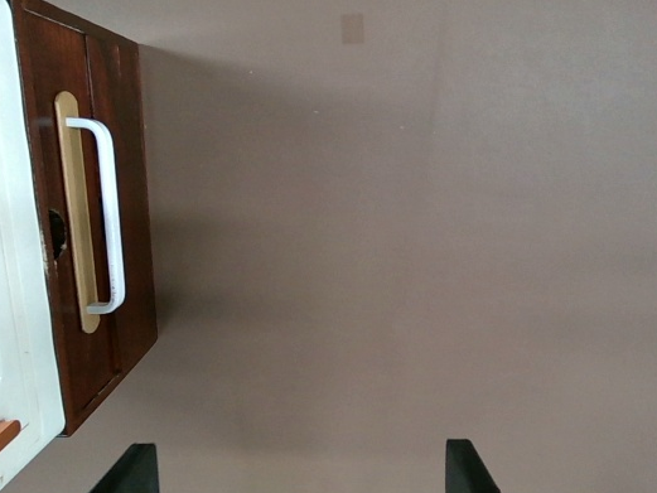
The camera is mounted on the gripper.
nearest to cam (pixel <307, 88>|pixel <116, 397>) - pixel <307, 88>
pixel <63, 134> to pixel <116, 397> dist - 15.1in
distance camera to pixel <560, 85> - 20.7in
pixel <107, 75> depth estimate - 18.6in
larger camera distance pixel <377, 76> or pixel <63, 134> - pixel <377, 76>
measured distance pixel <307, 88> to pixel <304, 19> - 2.7in
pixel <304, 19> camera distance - 20.6in
